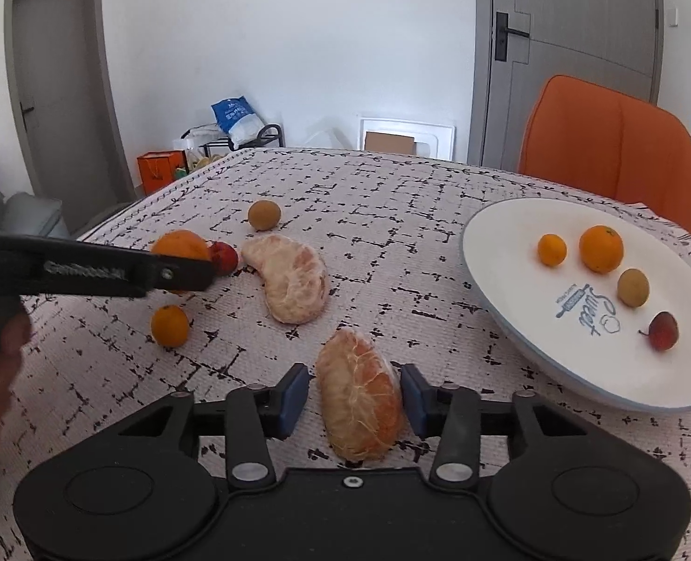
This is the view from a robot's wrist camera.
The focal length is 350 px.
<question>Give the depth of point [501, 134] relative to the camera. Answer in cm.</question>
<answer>137.4</answer>
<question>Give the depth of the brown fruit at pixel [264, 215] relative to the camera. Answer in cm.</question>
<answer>27.7</answer>
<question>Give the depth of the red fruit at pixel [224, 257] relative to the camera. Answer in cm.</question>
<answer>23.3</answer>
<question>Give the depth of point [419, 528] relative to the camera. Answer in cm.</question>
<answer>4.2</answer>
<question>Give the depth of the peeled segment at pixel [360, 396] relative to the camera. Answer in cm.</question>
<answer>11.8</answer>
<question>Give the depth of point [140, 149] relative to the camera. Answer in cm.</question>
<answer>226.1</answer>
